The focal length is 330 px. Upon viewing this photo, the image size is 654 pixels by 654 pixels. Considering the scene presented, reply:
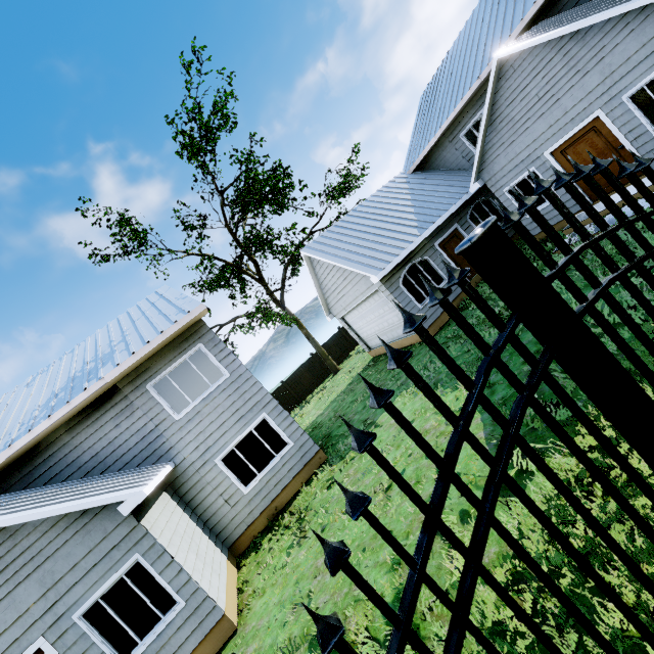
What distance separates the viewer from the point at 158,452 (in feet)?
30.9

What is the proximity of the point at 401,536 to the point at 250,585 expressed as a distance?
4.65 m

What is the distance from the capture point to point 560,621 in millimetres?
3029

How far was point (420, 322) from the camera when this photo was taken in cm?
162

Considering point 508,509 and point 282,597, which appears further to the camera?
point 282,597

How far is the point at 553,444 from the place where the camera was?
4578 mm

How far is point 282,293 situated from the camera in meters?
22.8

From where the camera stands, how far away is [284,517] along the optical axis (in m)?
9.45

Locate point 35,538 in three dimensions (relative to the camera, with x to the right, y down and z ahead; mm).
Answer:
(-5391, 3900, 6043)

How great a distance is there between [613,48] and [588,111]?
1.39 meters

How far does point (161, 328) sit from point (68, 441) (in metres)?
3.83

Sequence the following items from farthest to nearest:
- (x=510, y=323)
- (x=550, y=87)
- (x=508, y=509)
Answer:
(x=550, y=87), (x=508, y=509), (x=510, y=323)

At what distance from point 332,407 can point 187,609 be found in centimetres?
1022

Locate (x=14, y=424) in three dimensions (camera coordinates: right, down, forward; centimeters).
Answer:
(-885, 277, 927)

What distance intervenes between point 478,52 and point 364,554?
17897 mm

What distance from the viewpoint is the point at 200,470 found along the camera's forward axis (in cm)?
962

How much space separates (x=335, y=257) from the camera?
559 inches

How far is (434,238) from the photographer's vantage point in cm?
1409

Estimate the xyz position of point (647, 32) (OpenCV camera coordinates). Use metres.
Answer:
(7.39, -6.80, 7.55)

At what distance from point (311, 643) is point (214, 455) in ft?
19.2

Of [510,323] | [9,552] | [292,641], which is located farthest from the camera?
[9,552]

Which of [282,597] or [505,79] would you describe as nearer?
[282,597]

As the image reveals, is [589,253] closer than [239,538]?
Yes
